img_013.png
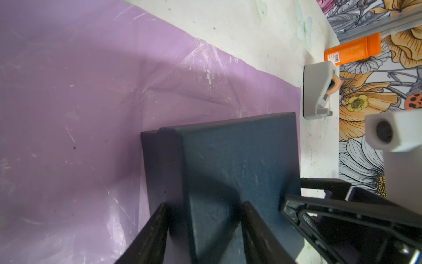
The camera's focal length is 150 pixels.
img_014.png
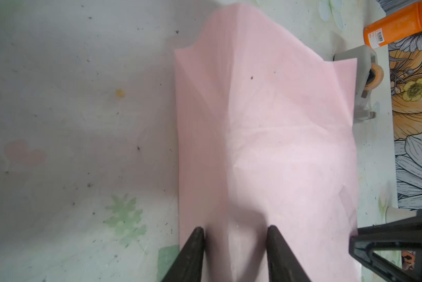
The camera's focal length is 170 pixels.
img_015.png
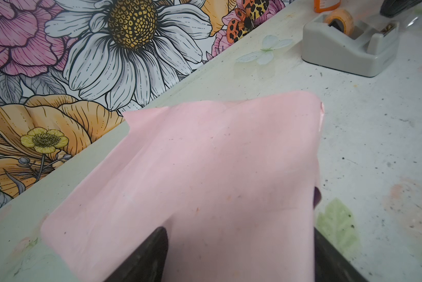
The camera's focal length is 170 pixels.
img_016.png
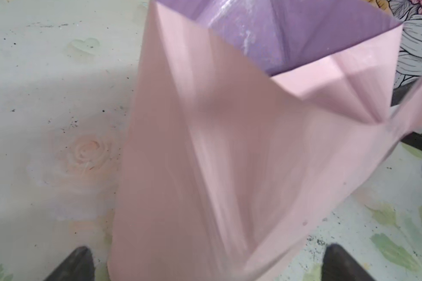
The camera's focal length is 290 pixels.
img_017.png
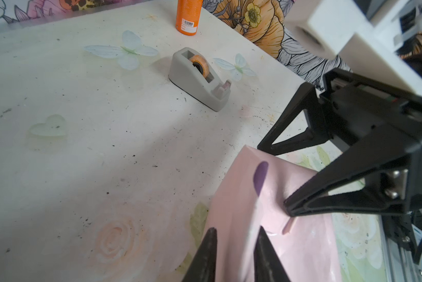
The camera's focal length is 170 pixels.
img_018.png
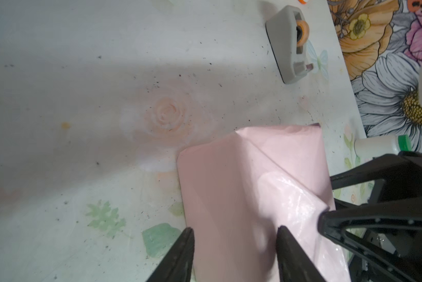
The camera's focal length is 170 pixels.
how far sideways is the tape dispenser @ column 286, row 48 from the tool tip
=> right 0.097 m
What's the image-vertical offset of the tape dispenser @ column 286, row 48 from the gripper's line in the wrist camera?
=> up 0.083 m
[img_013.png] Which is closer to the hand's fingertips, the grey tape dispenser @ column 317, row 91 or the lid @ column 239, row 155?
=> the lid
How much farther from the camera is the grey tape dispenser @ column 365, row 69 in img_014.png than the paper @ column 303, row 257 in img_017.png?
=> 0.158 m
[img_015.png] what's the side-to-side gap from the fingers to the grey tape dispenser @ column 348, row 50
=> right 0.149 m
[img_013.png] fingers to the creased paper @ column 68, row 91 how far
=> 0.119 m
